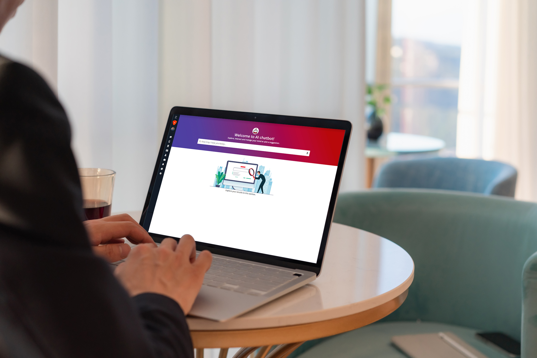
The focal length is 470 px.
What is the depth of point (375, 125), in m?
2.891
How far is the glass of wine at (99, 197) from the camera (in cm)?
91.1
